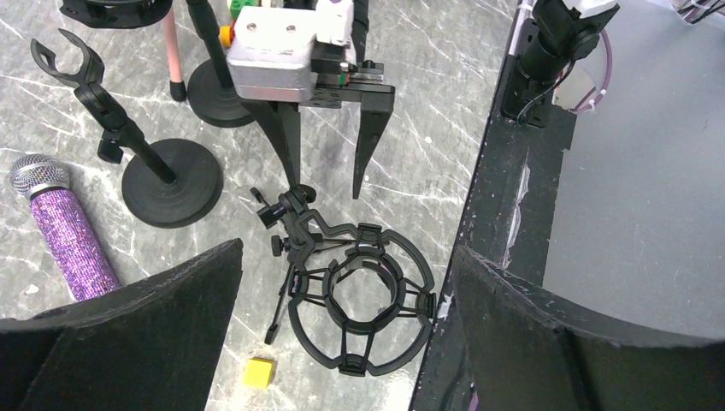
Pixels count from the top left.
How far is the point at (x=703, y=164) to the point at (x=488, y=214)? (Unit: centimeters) Looks like 36.4 cm.
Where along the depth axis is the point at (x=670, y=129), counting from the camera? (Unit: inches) The depth is 22.4 in.
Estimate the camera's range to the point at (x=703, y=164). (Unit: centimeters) It's about 55.5 cm away.
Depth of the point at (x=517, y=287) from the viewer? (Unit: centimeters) About 9.9 cm from the camera.
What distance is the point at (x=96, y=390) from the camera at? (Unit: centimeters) Roughly 6.8 cm from the viewpoint.
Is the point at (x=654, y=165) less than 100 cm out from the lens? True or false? True
